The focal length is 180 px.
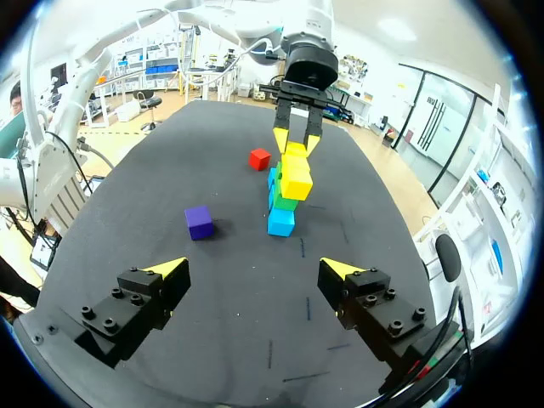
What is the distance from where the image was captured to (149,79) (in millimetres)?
3103

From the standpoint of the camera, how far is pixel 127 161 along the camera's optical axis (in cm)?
30.6

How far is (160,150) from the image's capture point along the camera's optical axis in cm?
34.9

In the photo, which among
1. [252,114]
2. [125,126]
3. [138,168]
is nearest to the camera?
[138,168]

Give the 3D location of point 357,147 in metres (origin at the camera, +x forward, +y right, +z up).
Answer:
(0.581, 0.360, 0.189)

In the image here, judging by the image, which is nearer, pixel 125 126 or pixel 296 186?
pixel 296 186

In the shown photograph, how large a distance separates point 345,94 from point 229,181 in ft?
14.413

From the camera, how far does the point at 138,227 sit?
21.2 cm

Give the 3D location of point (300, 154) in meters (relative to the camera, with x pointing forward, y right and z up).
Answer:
(0.245, 0.056, 0.062)

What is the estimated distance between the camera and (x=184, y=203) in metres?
0.261

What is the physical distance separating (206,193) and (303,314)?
0.229 metres

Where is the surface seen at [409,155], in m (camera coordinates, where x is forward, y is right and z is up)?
(3.242, 3.701, 1.076)

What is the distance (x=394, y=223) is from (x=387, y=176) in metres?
2.518

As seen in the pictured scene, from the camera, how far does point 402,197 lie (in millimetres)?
1911

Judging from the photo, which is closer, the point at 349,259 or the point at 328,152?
the point at 349,259

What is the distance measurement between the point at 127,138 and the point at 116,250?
2313 mm

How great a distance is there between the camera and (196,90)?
346.5cm

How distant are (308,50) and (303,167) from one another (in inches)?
6.26

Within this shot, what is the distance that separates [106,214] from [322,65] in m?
0.377

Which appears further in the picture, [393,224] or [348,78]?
[348,78]

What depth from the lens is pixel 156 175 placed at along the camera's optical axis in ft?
0.959

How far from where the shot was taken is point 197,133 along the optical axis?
1.407 ft

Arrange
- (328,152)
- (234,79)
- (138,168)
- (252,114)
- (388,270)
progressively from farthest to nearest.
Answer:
(234,79)
(252,114)
(328,152)
(138,168)
(388,270)
